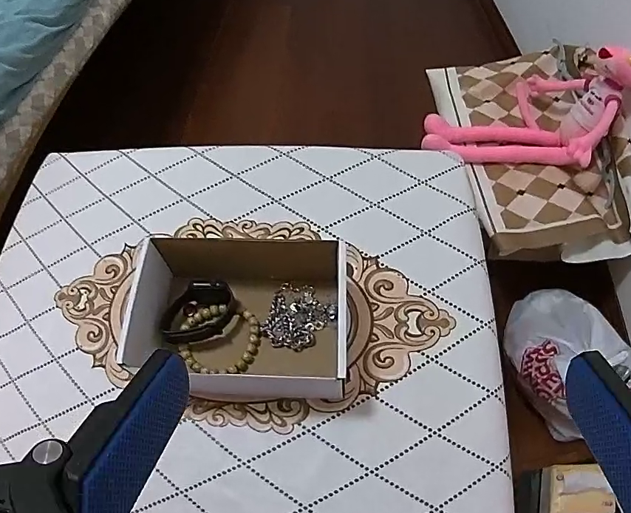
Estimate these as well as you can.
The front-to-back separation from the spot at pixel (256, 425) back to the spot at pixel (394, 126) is 0.79 m.
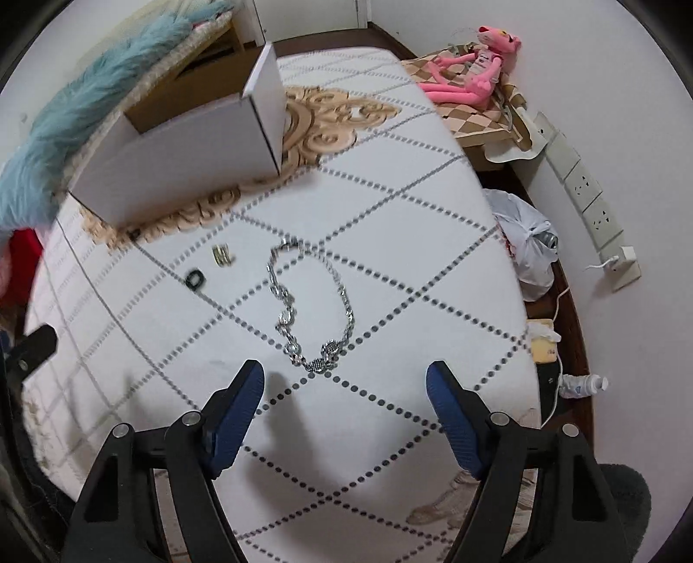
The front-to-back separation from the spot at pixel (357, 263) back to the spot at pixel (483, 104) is 0.37 m.
